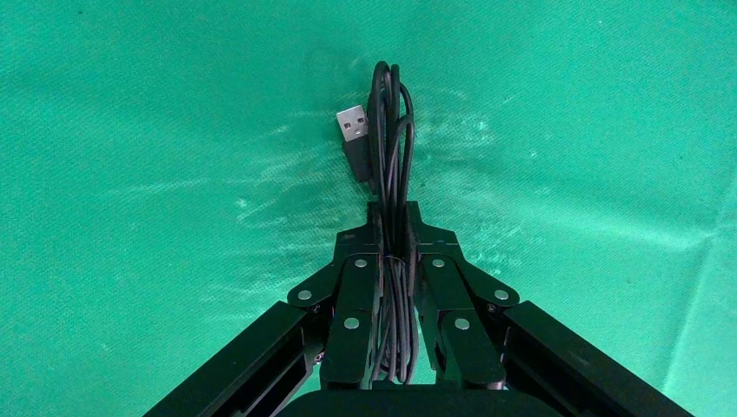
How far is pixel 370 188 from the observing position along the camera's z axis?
16.8 cm

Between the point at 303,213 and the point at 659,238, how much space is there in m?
0.186

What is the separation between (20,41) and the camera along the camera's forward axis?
5.63 inches

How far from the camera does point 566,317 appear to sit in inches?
7.83

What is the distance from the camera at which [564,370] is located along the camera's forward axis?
7.9 cm

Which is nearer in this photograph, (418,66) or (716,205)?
(418,66)

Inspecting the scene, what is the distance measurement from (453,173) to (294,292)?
0.102 meters

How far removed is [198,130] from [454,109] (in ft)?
0.366

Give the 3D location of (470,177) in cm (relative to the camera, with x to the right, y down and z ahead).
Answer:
(4.6, -1.6, 17.7)

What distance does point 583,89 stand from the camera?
179 millimetres

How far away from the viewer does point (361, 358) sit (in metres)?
0.077

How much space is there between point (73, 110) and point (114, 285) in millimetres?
74

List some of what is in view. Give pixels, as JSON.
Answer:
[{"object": "black usb cable", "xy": [390, 131]}]

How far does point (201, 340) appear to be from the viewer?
6.78 inches

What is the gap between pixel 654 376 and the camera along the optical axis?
0.215 metres

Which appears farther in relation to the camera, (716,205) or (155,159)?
(716,205)

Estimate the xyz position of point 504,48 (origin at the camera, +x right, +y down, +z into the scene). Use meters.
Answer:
(0.060, -0.074, 0.170)

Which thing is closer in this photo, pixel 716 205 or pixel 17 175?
pixel 17 175
